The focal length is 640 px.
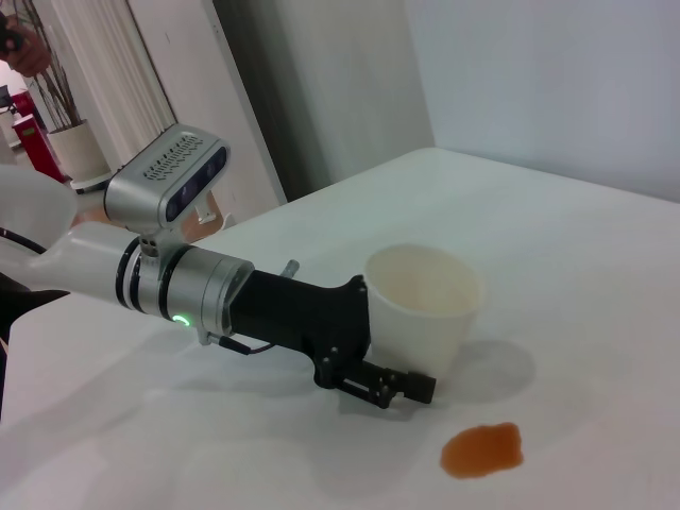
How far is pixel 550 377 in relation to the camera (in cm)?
40.9

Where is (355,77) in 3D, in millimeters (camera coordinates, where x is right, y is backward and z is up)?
(18, -1387, 387)

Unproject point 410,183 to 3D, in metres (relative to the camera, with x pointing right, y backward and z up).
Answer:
(0.079, -0.799, 0.092)

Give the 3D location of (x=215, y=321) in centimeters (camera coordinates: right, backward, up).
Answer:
(-8.6, -41.9, -4.2)

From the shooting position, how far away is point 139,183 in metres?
0.376

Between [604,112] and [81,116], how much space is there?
397.1 cm

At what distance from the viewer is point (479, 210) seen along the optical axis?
2.183 ft

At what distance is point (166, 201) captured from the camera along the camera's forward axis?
37.1 centimetres

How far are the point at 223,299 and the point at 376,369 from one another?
4.24 inches

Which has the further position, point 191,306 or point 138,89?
point 138,89

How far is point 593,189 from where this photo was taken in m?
0.631

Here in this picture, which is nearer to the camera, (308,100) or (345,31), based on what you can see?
(345,31)

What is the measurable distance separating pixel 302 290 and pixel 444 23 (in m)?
0.461

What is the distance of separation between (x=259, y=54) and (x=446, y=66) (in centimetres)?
116.3

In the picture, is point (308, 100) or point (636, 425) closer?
point (636, 425)

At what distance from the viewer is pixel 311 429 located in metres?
0.428

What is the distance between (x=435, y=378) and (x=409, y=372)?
1.8 centimetres

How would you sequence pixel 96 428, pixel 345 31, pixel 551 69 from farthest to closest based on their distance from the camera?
pixel 345 31
pixel 551 69
pixel 96 428

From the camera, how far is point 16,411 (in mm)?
552

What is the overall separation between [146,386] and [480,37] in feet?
1.626

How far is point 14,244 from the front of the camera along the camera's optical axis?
0.439 metres

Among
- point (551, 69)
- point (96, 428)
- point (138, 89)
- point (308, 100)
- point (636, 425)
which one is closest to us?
point (636, 425)

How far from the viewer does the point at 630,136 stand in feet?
1.937
